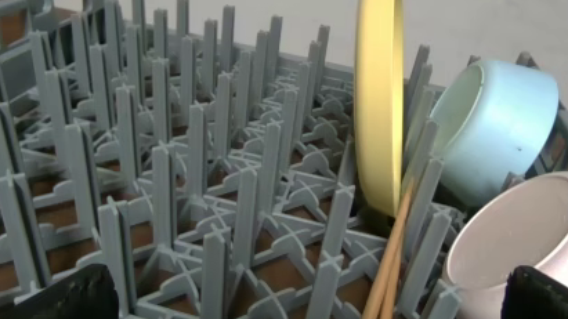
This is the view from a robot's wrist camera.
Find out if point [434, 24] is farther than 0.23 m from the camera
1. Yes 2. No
1
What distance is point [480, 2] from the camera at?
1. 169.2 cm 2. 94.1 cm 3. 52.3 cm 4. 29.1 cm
3
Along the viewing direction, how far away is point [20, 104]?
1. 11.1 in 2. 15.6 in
2
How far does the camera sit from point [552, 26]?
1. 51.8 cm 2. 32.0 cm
1
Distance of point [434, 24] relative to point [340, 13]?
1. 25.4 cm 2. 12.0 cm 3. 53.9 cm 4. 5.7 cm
2
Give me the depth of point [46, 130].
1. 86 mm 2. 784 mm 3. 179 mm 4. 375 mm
4
